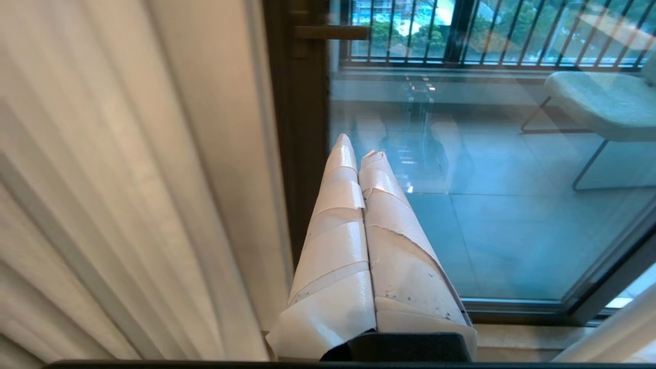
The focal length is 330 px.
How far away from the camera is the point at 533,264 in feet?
3.407

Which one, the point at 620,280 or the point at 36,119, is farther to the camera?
the point at 620,280

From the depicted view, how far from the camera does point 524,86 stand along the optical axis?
2.136 feet

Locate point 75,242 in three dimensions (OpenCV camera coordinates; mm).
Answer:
(-347, 70, 450)

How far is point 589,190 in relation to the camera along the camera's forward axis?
2.700ft

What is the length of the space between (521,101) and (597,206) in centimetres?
42.0

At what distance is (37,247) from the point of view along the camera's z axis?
0.419m

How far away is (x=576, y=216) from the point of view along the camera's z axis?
88.7 centimetres

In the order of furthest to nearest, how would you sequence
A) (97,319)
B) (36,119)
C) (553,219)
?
(553,219), (97,319), (36,119)

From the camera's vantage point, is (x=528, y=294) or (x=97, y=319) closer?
(x=97, y=319)

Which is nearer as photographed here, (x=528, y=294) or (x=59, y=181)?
(x=59, y=181)

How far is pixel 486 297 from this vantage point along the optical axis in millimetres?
1187

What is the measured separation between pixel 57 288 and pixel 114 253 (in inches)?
3.21

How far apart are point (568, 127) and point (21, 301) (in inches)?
40.02

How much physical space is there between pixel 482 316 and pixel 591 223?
1.623 ft

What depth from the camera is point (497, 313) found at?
1178 millimetres

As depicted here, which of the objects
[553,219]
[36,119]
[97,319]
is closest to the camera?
[36,119]

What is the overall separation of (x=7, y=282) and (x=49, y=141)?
0.223m

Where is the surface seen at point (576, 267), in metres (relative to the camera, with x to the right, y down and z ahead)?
(0.779, 0.240, 1.041)

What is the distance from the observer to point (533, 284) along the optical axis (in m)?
1.128

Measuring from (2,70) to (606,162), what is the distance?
1.055m

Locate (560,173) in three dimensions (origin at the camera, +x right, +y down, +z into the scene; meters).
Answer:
(0.550, -0.044, 0.786)

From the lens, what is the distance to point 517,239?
3.138 feet
